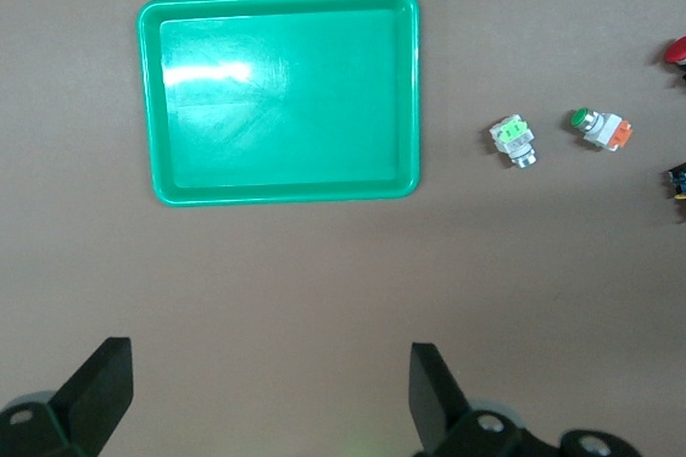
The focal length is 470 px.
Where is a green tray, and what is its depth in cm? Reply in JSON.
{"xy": [282, 95], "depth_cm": 59.7}
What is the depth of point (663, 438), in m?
0.681
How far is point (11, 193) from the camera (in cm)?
62.5
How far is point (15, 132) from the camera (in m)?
0.610
